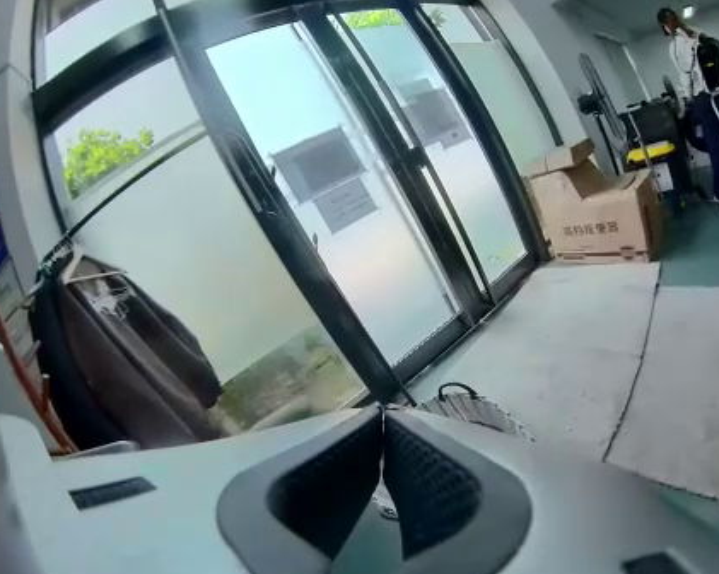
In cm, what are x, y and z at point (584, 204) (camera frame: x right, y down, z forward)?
(141.7, -52.1, 123.1)

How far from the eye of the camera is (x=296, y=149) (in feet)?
4.135

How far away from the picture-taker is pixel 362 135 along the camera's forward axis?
1.353 meters

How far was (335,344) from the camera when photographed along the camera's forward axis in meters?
1.325

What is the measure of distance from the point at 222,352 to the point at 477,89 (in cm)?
247.5

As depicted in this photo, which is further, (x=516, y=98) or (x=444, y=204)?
(x=516, y=98)

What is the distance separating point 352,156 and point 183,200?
3.037 ft

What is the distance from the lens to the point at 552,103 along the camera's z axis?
1646mm

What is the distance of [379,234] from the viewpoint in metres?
1.431

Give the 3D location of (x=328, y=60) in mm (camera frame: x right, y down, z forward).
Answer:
(-209, -1321, 1209)

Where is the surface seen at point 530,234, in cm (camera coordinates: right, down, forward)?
(132.4, -40.3, 172.7)

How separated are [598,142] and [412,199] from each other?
1873mm

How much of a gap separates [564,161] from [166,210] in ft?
7.547

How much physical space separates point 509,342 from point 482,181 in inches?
43.88

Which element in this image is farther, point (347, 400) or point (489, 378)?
point (347, 400)

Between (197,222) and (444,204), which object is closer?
(197,222)

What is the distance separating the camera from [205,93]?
3.502ft

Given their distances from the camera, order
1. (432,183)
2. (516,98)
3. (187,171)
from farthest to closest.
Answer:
1. (516,98)
2. (432,183)
3. (187,171)

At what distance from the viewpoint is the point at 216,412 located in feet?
4.144

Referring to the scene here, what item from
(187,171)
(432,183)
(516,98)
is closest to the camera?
(187,171)

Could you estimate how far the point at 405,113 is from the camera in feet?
4.368

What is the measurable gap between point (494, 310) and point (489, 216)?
2.202 feet

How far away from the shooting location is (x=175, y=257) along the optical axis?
1153 millimetres
